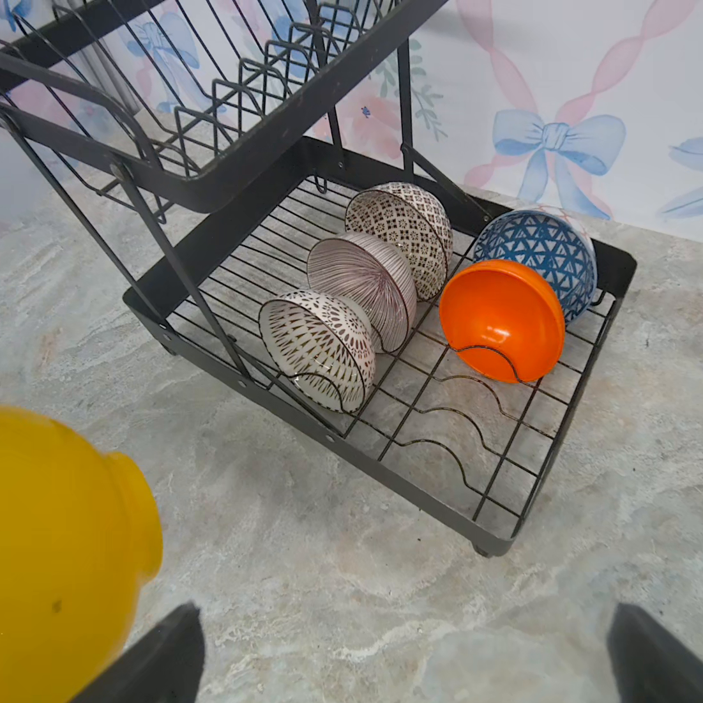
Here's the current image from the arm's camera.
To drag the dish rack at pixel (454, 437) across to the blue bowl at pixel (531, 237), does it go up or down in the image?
up
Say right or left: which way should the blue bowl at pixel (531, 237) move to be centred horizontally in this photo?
left
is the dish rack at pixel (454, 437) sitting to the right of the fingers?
yep
